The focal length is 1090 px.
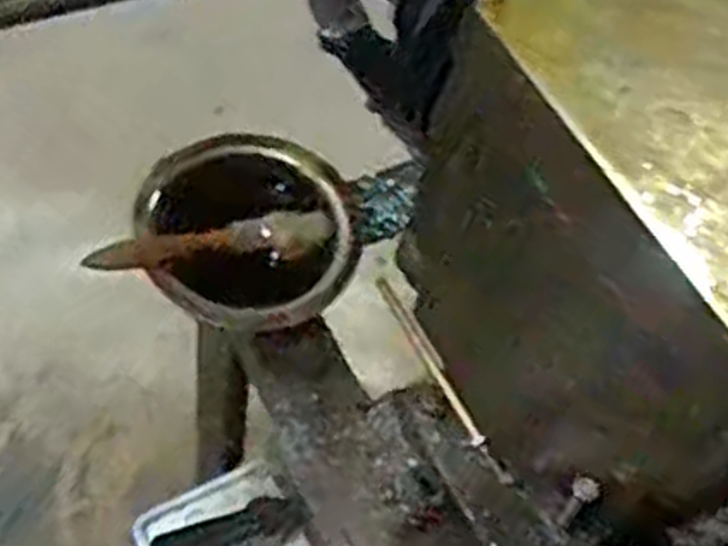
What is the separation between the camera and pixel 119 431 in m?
1.370

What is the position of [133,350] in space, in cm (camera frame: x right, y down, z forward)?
(-30.4, 10.1, 139.9)

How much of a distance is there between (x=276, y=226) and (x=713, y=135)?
1.028ft

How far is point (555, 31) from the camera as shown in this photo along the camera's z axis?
422 millimetres

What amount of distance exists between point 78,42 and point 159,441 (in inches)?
25.41

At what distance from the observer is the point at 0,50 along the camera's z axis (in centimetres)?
150.4

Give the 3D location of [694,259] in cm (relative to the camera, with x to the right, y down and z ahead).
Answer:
(10.7, -0.5, 37.1)

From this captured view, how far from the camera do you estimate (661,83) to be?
418 mm

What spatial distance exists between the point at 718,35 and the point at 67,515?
43.09 inches

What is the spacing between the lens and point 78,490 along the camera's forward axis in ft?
4.385

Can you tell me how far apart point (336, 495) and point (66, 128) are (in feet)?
3.723

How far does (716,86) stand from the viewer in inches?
16.53

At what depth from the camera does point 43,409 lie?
1.372 m

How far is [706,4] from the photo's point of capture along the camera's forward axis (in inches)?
17.24

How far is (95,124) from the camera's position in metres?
1.652

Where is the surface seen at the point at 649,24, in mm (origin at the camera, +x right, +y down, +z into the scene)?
(108, -96, 431)
